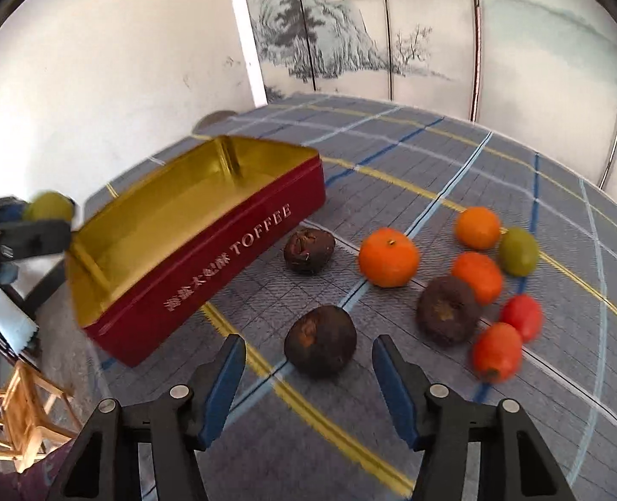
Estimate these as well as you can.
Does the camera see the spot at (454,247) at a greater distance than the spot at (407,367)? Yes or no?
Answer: Yes
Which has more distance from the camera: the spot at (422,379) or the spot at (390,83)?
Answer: The spot at (390,83)
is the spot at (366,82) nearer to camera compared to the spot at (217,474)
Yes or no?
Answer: No
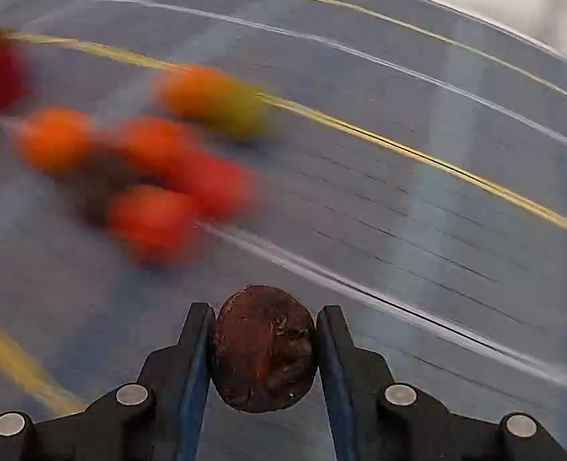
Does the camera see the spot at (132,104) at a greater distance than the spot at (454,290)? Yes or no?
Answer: Yes
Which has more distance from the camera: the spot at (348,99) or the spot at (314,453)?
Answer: The spot at (348,99)
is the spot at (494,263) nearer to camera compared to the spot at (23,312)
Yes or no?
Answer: No
